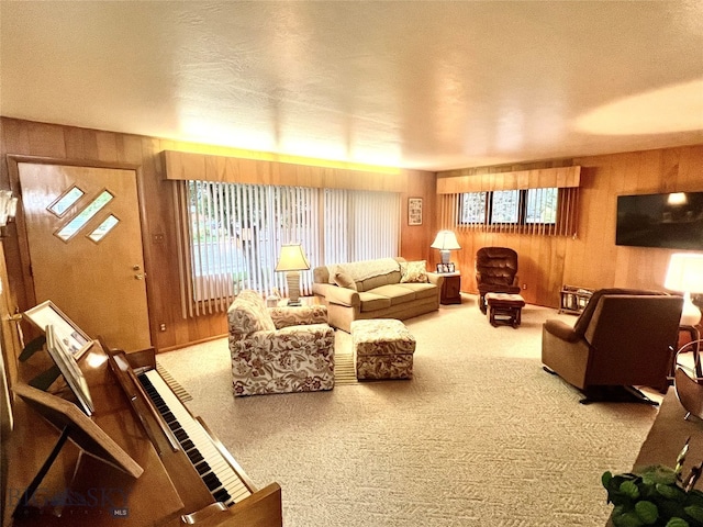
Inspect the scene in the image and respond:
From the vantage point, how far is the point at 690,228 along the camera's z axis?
407cm

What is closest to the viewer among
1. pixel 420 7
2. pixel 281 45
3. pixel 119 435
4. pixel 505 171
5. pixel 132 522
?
pixel 132 522

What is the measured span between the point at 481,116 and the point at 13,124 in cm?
395

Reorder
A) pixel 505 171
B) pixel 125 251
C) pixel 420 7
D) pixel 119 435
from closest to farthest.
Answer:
pixel 119 435 < pixel 420 7 < pixel 125 251 < pixel 505 171

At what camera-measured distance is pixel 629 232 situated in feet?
15.0

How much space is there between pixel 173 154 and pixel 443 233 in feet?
14.1

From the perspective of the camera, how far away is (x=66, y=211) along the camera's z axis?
324cm

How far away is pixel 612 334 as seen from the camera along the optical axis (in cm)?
271

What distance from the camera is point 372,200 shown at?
6.05 metres

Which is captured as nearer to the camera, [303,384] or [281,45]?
[281,45]

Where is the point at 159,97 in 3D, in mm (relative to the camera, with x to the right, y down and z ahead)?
(-1340, -1164, 2424)

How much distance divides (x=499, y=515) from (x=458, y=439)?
0.60 m

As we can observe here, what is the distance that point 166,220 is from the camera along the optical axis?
153 inches

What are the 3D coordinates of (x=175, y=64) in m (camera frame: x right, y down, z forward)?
(-0.95, -1.08, 1.87)

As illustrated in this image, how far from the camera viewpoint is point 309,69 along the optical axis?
77.0 inches

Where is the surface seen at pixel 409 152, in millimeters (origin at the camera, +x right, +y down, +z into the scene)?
(773, -1495, 4648)

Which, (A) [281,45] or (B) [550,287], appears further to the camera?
(B) [550,287]

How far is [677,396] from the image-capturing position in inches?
64.0

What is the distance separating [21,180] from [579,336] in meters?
4.91

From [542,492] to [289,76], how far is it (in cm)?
278

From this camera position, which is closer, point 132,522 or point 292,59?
point 132,522

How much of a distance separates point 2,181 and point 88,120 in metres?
0.86

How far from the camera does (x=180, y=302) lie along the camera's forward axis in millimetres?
4066
